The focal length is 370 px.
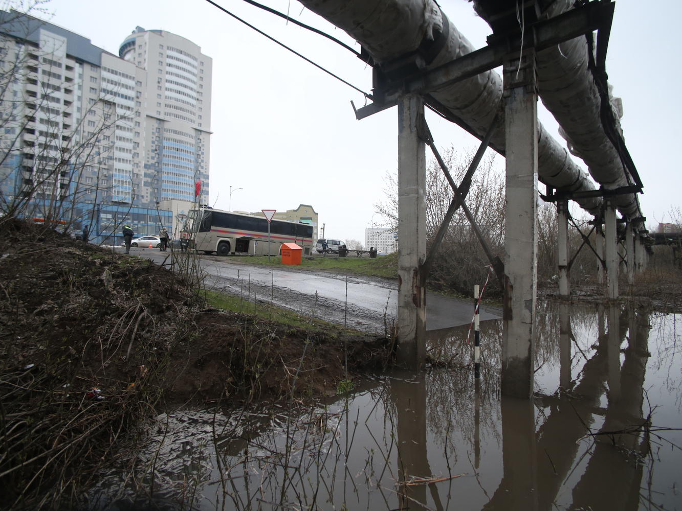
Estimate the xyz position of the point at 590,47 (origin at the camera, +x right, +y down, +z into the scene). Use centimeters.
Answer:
(325, -271, 492)

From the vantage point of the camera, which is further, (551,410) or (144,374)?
(551,410)

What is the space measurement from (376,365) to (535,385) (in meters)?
1.91

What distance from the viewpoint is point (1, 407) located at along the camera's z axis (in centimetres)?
180

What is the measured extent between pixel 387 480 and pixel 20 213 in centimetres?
347

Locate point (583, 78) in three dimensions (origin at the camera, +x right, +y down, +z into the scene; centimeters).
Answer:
(329, -241, 513)

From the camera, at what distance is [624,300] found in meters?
13.4

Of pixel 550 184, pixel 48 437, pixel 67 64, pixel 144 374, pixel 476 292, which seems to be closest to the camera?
pixel 48 437

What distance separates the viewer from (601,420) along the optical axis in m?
3.52

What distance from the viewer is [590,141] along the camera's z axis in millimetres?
7562

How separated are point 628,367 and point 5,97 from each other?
7.58 m

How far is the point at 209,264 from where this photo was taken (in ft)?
37.4

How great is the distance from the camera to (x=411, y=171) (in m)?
4.82

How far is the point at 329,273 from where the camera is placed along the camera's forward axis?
1388 cm

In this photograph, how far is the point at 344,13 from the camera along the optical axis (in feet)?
11.6

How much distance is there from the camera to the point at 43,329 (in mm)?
2912

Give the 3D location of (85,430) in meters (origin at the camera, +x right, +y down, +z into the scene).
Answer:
(-1.64, 1.12, 2.32)

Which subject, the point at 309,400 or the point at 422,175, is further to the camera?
the point at 422,175

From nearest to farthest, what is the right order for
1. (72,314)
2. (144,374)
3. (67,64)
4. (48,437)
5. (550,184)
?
(48,437) → (144,374) → (72,314) → (550,184) → (67,64)

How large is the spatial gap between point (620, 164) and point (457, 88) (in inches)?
284

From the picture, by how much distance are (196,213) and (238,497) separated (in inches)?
130

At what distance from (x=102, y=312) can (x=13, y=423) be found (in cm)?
117
